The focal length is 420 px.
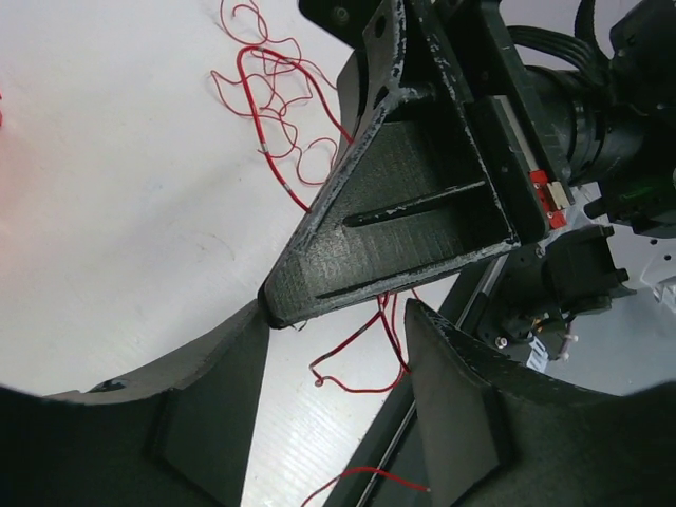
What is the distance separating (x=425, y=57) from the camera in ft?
0.48

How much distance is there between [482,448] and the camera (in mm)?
72

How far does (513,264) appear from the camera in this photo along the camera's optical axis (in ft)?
1.81

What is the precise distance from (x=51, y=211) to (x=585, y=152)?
14.83 inches

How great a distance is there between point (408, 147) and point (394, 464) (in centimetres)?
34.7

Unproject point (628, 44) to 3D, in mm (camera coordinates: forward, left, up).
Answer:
(161, -114, 85)

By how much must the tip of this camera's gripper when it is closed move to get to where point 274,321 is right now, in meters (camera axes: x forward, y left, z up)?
(-0.029, 0.018, -0.001)

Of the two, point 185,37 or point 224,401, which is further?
point 185,37

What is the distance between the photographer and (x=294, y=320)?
11.9 cm

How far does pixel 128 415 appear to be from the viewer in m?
0.05

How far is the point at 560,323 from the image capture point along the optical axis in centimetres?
52.8

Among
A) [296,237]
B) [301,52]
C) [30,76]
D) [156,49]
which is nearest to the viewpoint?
[296,237]

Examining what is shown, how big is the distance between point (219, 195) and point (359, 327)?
0.636 feet

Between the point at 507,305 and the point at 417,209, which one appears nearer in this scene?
the point at 417,209

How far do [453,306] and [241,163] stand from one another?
11.61 inches

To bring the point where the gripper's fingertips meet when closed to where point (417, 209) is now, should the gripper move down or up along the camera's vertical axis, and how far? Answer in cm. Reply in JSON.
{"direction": "up", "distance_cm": 3.4}

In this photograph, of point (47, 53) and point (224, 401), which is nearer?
point (224, 401)

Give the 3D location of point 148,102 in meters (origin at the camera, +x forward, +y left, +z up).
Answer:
(0.405, 0.189, 0.155)

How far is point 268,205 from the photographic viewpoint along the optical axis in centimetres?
42.8

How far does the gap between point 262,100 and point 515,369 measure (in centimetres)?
45.2

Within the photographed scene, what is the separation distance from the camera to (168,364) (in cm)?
8.7

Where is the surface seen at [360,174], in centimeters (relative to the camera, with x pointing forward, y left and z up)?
(13.5, -0.7, 2.8)

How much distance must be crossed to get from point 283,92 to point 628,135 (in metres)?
0.39

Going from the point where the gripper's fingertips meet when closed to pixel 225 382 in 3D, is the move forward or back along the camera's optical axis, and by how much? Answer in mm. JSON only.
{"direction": "back", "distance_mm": 54}

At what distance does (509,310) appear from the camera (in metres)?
0.52

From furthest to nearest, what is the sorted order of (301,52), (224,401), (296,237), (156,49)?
(301,52), (156,49), (296,237), (224,401)

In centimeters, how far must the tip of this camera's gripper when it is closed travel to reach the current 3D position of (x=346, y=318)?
28.1
